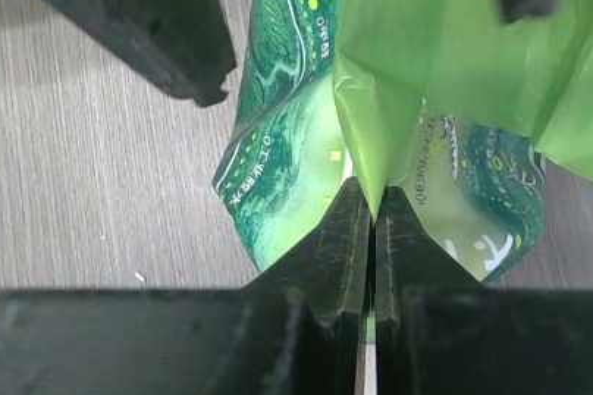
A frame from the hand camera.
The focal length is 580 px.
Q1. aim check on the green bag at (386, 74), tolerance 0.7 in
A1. no

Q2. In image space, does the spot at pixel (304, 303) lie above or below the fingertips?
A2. below

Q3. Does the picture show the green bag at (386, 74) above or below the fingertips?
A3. above

